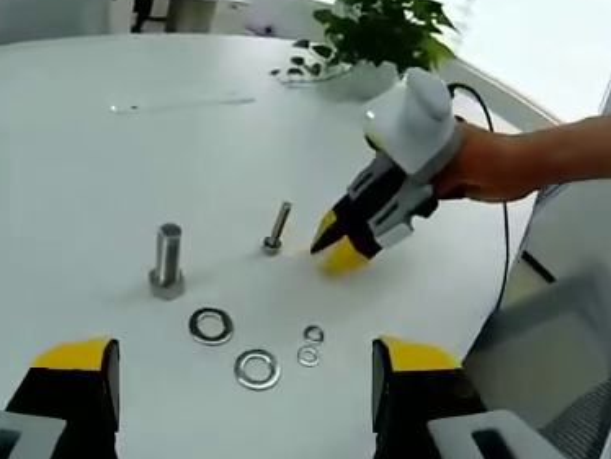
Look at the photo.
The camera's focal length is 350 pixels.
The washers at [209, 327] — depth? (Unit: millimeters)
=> 273 mm
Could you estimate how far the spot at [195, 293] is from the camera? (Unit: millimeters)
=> 293 mm
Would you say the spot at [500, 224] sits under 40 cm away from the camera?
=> no
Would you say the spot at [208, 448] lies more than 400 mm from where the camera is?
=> no
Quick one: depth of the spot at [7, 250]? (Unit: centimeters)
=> 23.5 cm
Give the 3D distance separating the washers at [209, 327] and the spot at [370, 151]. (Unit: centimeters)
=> 49.6 cm
